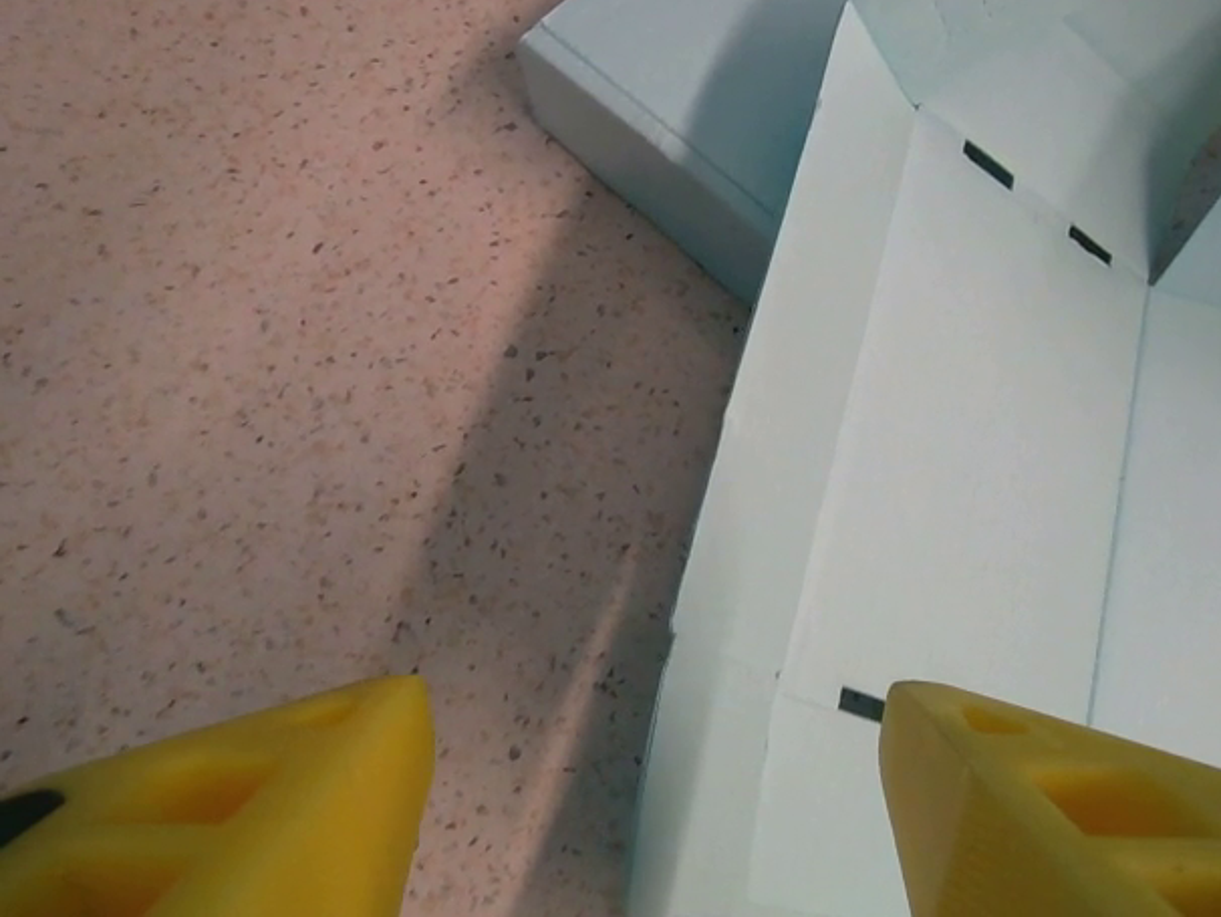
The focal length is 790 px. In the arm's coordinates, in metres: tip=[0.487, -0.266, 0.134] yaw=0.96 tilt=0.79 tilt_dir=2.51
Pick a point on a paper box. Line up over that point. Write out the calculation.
Paper box: at (986, 454)
Spot straight below the gripper: (652, 711)
Error right in the picture ~ 0.085 m
Error up in the picture ~ 0.061 m
Picture right, in the arm's axes = (cos(yaw), sin(yaw)) = (cos(0.96), sin(0.96)) = (0.574, 0.819)
Picture up, in the arm's axes = (-sin(yaw), cos(yaw)) = (-0.819, 0.574)
Move = error right * picture right + error up * picture up = 0.085 * (0.574, 0.819) + 0.061 * (-0.819, 0.574) = (-0.001, 0.105) m
Goal = tip + move = (0.487, -0.266) + (-0.001, 0.105) = (0.486, -0.161) m
Distance to move = sqrt((-0.001)**2 + 0.105**2) = 0.105 m
Lined up before moving (within 0.02 m)? 0.105 >= 0.02, so no
